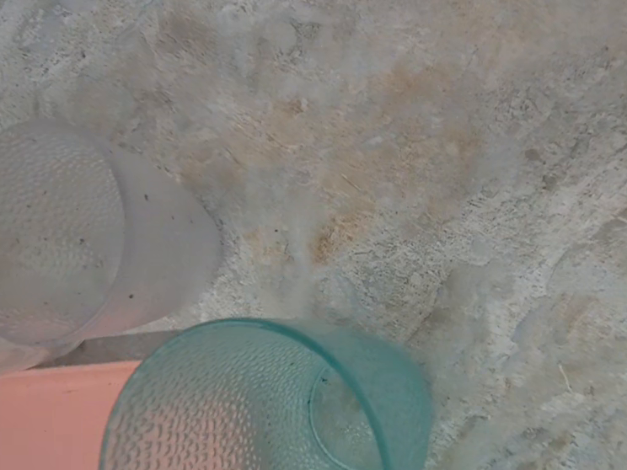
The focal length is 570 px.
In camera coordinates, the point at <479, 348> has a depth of 23.1 cm.
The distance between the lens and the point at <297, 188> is 27.2 cm.
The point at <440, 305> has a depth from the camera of 24.0 cm.
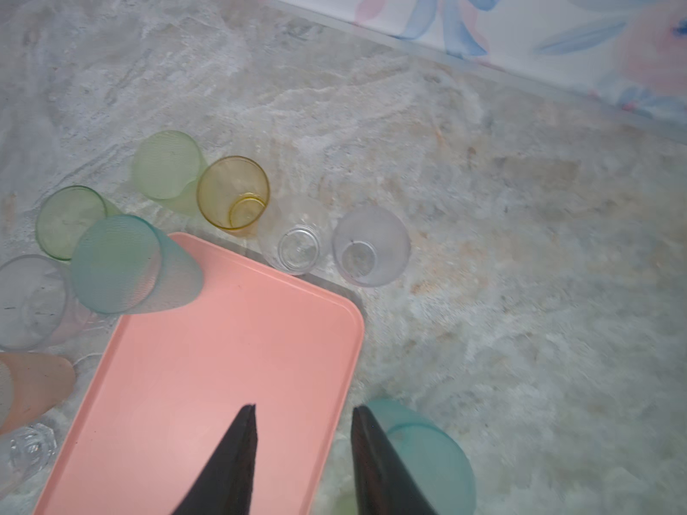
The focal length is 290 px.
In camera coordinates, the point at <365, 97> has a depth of 39.9 cm.
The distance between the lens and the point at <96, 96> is 36.4 cm.
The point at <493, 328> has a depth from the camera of 35.9 cm.
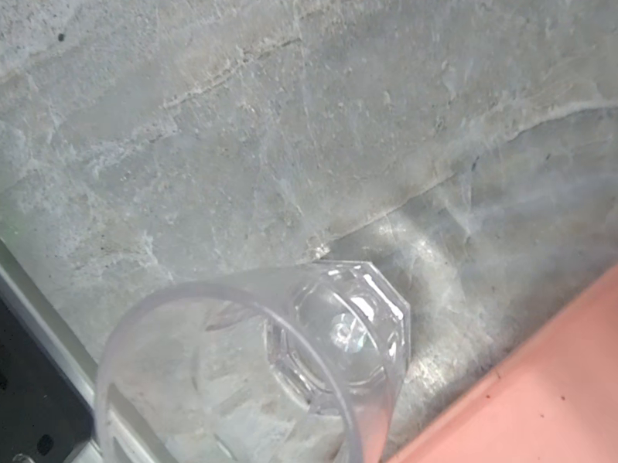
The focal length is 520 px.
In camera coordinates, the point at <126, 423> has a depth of 22.2 cm.
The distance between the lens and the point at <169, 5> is 18.6 cm.
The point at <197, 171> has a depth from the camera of 19.0 cm.
